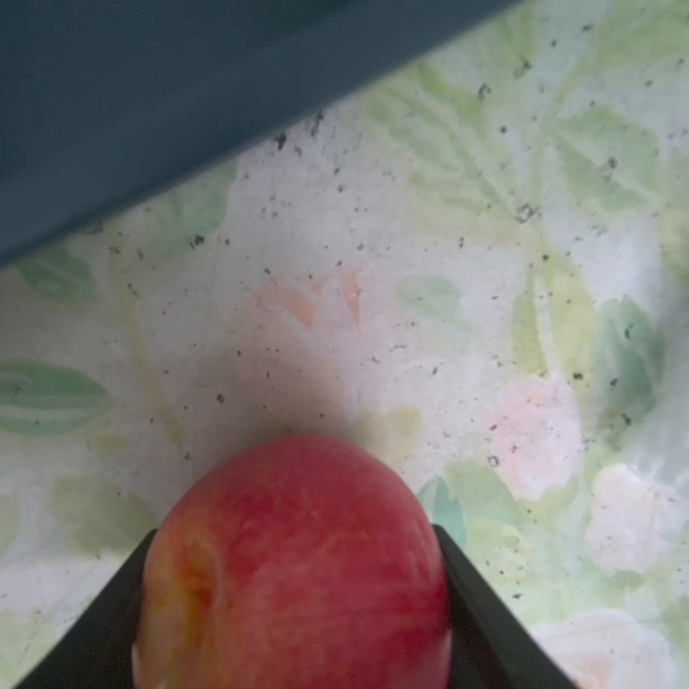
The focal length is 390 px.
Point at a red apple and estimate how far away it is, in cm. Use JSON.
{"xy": [297, 592], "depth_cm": 6.4}
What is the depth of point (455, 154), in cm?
10.2
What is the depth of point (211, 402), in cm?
10.7
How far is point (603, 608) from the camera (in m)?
0.139
